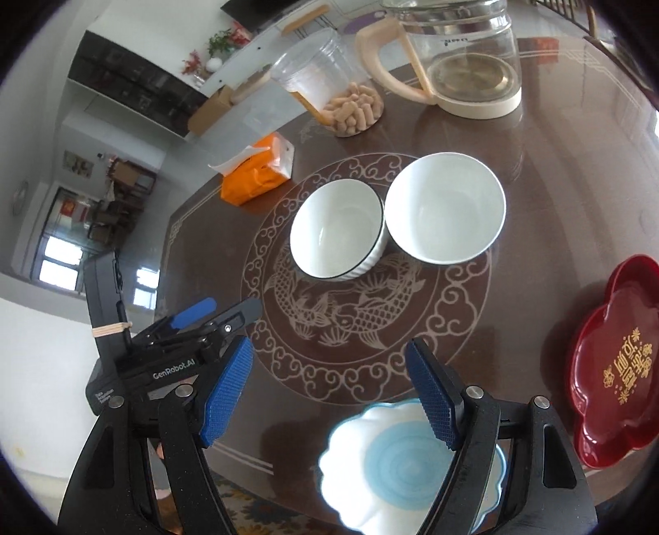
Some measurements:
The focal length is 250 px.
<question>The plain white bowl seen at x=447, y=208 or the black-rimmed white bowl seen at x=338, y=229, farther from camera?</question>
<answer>The black-rimmed white bowl</answer>
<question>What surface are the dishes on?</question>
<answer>A glossy brown patterned table</answer>
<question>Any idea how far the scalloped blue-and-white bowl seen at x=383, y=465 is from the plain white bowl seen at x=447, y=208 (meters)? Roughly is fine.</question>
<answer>About 0.28 meters</answer>
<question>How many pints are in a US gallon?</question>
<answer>There are eight pints in a US gallon.</answer>
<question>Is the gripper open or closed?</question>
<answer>Open</answer>
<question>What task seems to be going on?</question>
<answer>Picking up or arranging bowls</answer>
